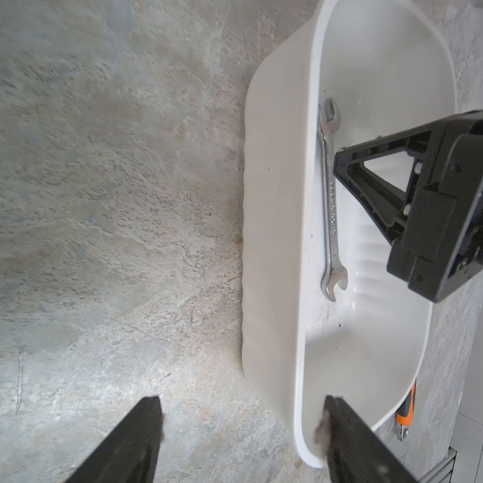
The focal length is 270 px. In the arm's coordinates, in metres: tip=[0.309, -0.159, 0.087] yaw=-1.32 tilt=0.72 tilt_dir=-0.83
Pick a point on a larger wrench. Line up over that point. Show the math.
Larger wrench: pixel (336, 275)
Spot straight below the gripper: (166, 329)
Gap right in the picture ≈ 0.143 m
Gap up in the picture ≈ 0.009 m
Picture right, in the arm's axes = (cos(yaw), sin(yaw)) = (cos(-1.32), sin(-1.32)) = (0.248, -0.969)
Picture up, in the arm's axes = (-sin(yaw), cos(yaw)) = (0.969, 0.248)
Move = gap right × picture right + gap up × picture up = 0.143 × (0.248, -0.969) + 0.009 × (0.969, 0.248) = (0.044, -0.136) m
Goal = tip + move = (0.309, -0.159) + (0.044, -0.136) = (0.353, -0.295) m
Distance to move = √(0.044² + (-0.136)²) = 0.143 m
Lined up before the move (within 0.02 m)? 0.143 ≥ 0.02, so no
